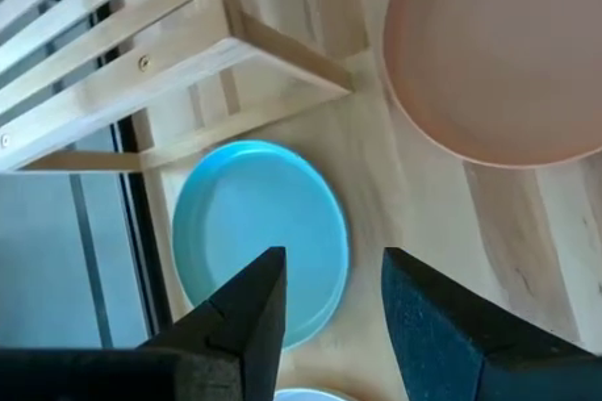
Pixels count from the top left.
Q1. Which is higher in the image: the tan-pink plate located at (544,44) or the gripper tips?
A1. The tan-pink plate located at (544,44).

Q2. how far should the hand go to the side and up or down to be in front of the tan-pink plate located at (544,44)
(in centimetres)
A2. Right 15.1cm, up 5.3cm.

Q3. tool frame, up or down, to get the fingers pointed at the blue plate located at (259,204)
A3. Down.

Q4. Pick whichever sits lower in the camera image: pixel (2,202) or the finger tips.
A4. The finger tips.

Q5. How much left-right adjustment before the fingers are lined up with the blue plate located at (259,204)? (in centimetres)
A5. Left 4.9cm.

